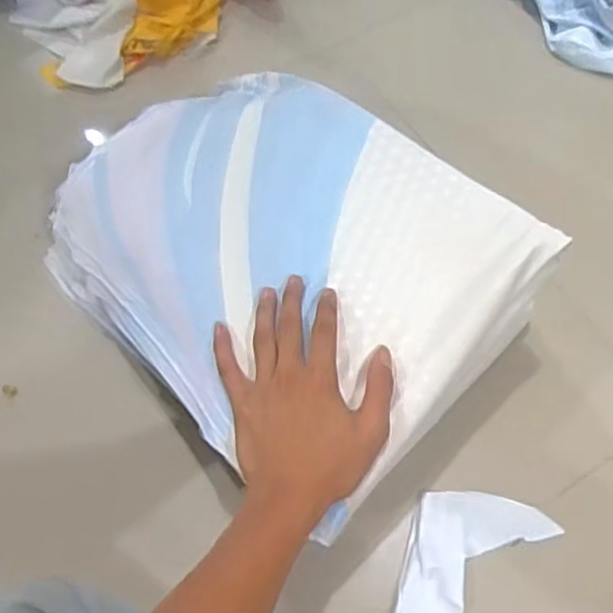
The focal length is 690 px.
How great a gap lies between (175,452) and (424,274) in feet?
0.980

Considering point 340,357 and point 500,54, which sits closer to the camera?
point 340,357

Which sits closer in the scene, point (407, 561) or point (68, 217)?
point (407, 561)

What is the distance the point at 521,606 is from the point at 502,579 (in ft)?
0.079

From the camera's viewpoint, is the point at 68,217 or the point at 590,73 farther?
the point at 590,73

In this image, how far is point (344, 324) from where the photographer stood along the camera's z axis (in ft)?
1.768

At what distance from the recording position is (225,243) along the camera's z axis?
58.2 centimetres

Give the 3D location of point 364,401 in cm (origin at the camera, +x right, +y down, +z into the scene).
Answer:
(4.2, 6.8, 49.9)

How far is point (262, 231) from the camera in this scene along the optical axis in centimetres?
58.6

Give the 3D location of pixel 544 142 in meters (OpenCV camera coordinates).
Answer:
(0.278, -0.192, 0.796)

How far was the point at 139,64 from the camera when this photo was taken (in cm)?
91.1

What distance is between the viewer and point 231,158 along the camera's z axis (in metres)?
0.624

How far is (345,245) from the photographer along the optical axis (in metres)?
0.575

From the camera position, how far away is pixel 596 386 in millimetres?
644

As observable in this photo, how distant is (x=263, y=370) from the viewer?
51.4 cm

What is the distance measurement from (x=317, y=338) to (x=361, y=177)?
0.170m

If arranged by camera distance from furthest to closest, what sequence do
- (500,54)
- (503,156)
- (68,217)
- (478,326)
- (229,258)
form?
(500,54) > (503,156) > (68,217) > (229,258) > (478,326)

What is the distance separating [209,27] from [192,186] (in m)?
0.424

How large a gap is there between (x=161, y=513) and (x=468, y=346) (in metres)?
0.334

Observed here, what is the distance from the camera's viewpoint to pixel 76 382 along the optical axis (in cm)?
69.4

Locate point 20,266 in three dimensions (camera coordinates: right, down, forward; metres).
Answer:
(-0.302, -0.043, 0.737)

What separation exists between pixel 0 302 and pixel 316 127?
0.374m

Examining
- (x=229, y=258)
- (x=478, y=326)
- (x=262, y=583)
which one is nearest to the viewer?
(x=262, y=583)
